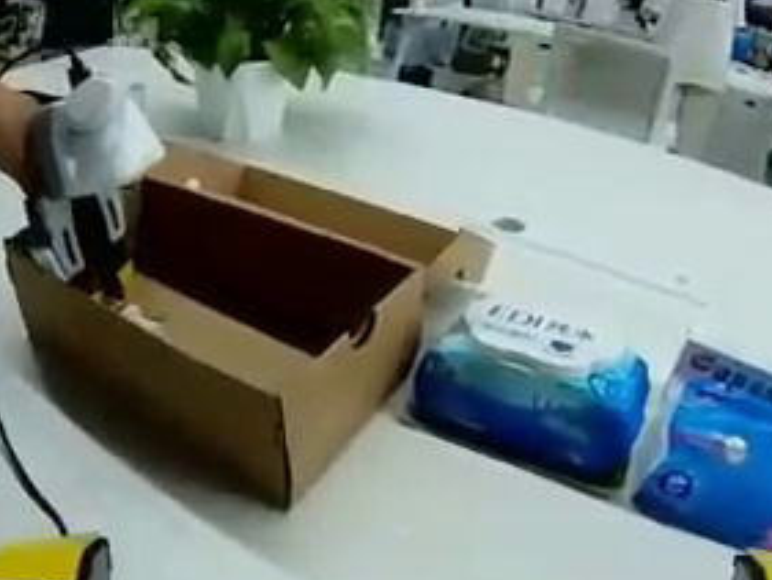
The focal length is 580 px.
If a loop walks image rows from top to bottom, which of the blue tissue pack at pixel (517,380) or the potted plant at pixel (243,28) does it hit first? the potted plant
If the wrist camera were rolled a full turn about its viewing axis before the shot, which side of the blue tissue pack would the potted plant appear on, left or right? left
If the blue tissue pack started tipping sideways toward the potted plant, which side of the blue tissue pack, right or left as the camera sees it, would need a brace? left
